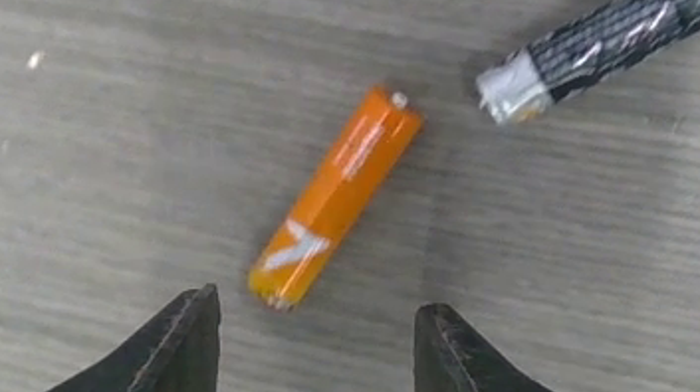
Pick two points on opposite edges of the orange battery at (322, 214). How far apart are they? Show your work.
Actual span ≈ 4.3 cm
Edge pixels: (263, 299), (404, 96)
Apparent span = √((404 - 263)² + (299 - 96)²) = 247 px
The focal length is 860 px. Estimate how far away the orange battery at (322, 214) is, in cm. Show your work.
Distance = focal length × actual span / apparent span = 860 × 4.3 / 247 = 15.0 cm
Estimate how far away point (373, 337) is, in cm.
16.0
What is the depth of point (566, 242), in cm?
14.6
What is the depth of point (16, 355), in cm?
18.0
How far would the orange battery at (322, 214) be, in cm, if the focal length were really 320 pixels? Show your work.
Distance = focal length × actual span / apparent span = 320 × 4.3 / 247 = 5.6 cm
